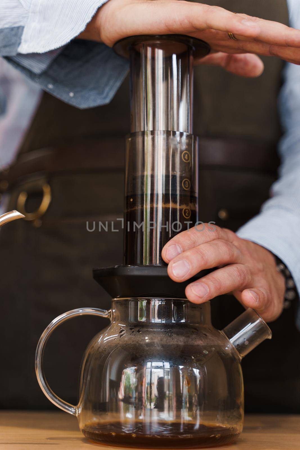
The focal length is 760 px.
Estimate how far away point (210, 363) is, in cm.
61.6
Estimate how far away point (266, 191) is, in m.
0.926
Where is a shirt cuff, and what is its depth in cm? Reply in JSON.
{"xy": [79, 73], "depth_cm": 77.7}
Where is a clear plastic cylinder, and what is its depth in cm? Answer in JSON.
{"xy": [158, 192], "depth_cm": 64.1}
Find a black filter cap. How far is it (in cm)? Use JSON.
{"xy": [141, 281], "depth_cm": 61.7}
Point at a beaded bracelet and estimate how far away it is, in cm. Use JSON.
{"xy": [288, 283], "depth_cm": 78.6}
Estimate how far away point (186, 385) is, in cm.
59.9
